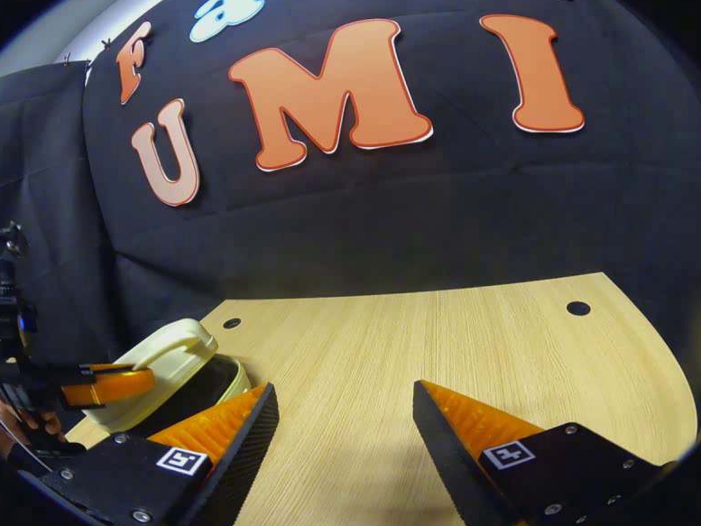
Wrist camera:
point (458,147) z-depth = 45 cm
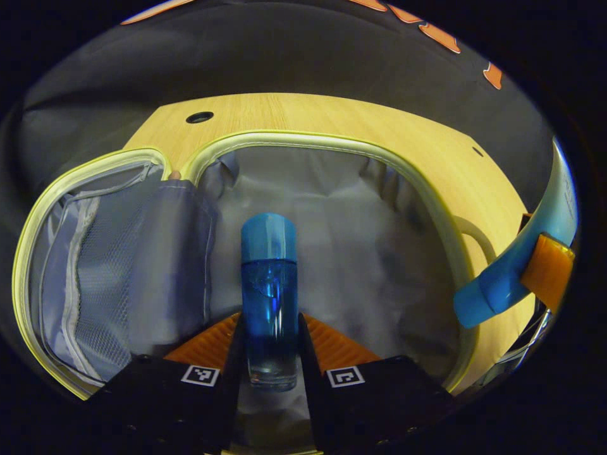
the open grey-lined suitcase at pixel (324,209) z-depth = 23 cm
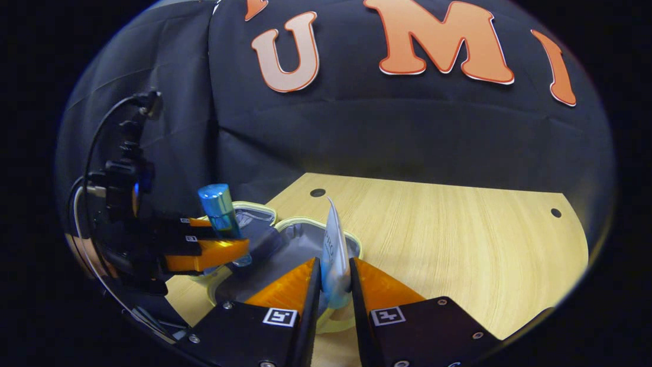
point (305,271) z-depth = 12 cm
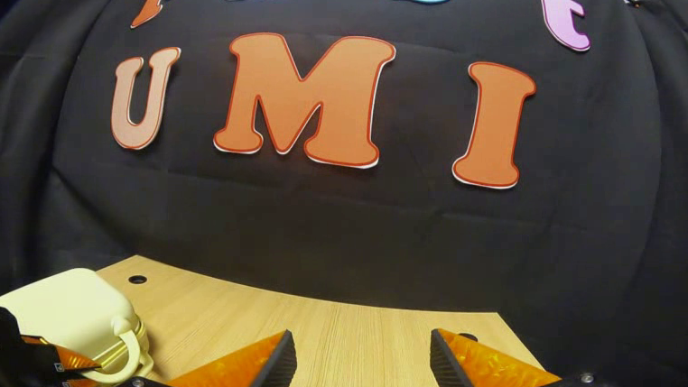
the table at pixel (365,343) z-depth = 50 cm
